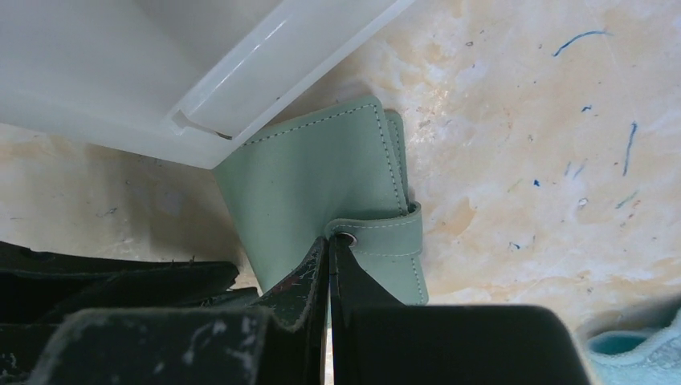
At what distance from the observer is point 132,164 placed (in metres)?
0.15

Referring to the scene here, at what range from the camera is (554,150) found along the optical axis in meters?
0.15

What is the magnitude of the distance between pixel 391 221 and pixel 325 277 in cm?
5.0

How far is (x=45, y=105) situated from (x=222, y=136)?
4.4 cm

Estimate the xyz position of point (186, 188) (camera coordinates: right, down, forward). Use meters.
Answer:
(-0.071, -0.003, 0.158)

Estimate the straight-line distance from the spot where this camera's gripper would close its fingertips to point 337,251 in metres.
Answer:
0.03

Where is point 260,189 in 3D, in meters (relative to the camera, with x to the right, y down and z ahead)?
(-0.034, -0.002, 0.147)

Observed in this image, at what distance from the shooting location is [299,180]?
0.473 ft

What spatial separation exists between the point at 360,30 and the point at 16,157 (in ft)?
0.53

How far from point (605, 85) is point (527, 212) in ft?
0.20

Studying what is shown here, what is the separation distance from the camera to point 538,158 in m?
0.15

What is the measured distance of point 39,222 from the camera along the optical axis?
16.8cm

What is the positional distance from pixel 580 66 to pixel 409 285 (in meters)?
0.11

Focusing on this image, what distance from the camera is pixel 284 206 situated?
149 millimetres

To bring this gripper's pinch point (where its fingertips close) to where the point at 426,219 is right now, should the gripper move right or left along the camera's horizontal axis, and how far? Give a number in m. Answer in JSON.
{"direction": "right", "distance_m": 0.045}

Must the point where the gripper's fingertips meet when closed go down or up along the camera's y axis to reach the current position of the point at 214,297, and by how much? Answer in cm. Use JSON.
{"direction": "down", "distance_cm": 2.8}

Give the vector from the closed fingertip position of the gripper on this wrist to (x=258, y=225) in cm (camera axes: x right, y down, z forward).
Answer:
(-3.2, -0.7, 0.5)

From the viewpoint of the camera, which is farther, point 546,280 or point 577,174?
point 546,280

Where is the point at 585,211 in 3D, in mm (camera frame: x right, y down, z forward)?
(115, 8, 161)

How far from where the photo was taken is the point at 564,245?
0.17 meters

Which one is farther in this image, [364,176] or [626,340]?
[626,340]

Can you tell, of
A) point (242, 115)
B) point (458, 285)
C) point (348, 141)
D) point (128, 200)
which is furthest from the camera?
point (458, 285)

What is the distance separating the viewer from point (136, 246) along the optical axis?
0.569 feet

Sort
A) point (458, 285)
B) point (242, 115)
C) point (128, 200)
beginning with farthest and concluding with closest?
point (458, 285), point (128, 200), point (242, 115)

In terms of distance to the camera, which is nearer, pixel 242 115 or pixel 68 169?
pixel 242 115

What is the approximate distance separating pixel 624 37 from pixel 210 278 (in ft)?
0.65

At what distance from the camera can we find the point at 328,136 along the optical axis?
5.42 inches
